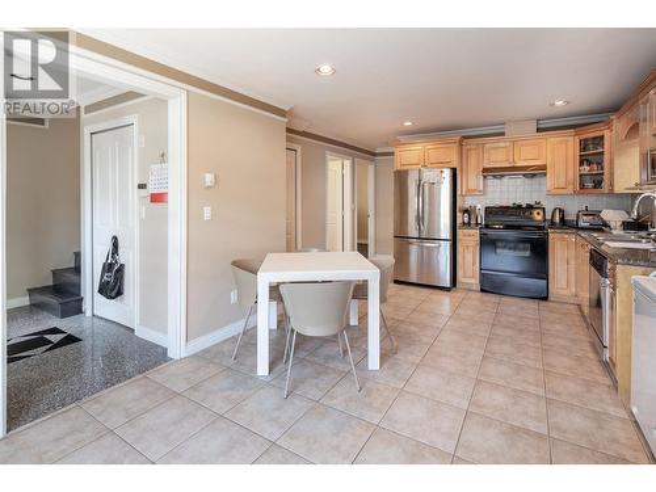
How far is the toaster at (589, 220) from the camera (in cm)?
418.4
